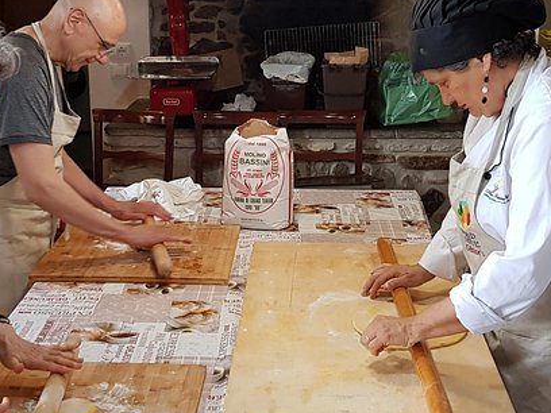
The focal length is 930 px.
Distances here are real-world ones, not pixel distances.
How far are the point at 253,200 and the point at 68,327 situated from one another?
0.73 meters

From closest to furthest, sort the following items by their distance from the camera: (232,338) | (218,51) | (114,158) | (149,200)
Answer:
(232,338)
(149,200)
(114,158)
(218,51)

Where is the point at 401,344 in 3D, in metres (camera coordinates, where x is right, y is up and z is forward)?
(0.21, -0.23, 1.54)

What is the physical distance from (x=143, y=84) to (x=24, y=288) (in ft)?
7.21

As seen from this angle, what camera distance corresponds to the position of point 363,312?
177cm

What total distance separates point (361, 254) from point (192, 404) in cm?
74

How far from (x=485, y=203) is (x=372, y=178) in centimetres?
237

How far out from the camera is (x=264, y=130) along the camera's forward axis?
7.72 feet

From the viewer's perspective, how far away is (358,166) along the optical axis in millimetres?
3735

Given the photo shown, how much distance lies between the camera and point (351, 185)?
12.5 ft

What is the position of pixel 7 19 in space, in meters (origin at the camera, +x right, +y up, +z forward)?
(-1.40, 0.98, 4.82)

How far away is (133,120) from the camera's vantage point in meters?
3.64

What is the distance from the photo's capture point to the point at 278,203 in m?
2.35

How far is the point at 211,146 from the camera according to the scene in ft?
13.2

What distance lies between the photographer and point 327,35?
14.4ft

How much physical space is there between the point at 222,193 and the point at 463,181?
40.7 inches

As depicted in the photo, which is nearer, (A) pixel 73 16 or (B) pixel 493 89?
(B) pixel 493 89

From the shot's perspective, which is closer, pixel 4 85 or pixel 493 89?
pixel 493 89

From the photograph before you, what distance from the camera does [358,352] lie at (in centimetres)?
158

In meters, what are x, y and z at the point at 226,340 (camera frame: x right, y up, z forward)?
(-0.09, -0.25, 1.70)

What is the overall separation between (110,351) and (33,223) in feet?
2.36

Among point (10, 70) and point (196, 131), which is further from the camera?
point (196, 131)

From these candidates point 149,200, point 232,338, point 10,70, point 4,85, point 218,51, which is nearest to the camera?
point 10,70
